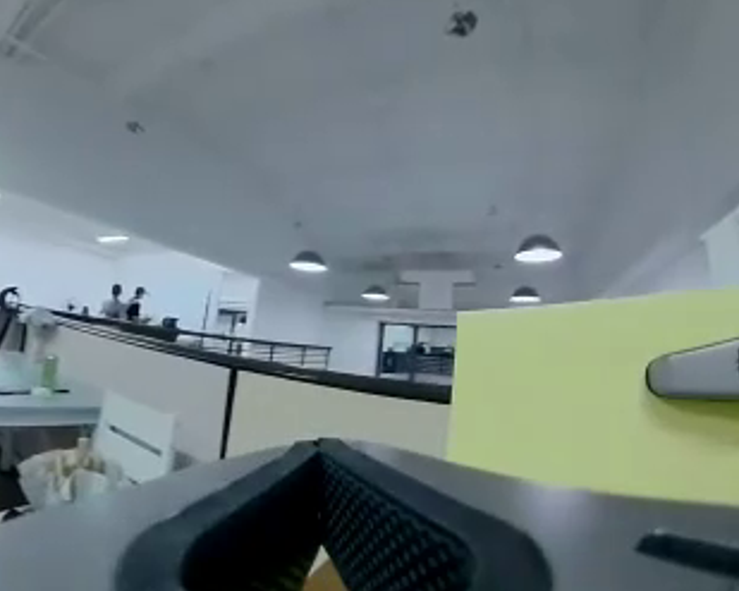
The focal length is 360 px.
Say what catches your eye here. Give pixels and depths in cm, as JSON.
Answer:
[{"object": "folder", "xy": [591, 391], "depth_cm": 24.1}]

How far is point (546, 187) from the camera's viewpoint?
14.846 feet

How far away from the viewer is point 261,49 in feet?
8.479

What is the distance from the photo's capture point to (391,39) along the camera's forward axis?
2491mm

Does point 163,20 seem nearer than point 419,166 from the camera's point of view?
Yes

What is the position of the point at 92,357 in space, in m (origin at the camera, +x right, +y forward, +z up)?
(-1.186, 1.285, -0.300)

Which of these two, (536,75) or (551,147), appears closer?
(536,75)

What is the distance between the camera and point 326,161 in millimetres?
4379

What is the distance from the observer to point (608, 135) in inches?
130.92

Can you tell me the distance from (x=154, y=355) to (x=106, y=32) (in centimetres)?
309.9

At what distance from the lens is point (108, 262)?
5.351 meters

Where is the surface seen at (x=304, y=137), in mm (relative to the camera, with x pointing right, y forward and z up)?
(-718, 3892, 1839)

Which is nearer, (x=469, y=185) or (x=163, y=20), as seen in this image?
(x=163, y=20)

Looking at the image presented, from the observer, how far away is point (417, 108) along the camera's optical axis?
3330 mm

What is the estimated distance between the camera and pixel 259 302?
5.878 meters

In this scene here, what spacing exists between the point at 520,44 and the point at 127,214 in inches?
174.51

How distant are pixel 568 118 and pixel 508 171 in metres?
1.095

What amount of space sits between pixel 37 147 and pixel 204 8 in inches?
89.47
